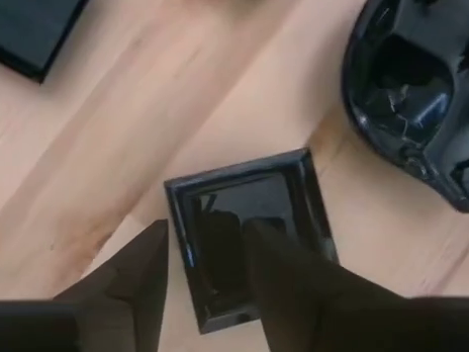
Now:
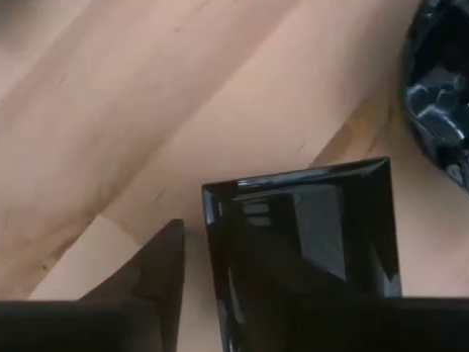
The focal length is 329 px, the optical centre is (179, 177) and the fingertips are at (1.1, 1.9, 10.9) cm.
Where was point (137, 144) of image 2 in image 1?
[153, 157]
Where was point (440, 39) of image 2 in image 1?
[385, 59]
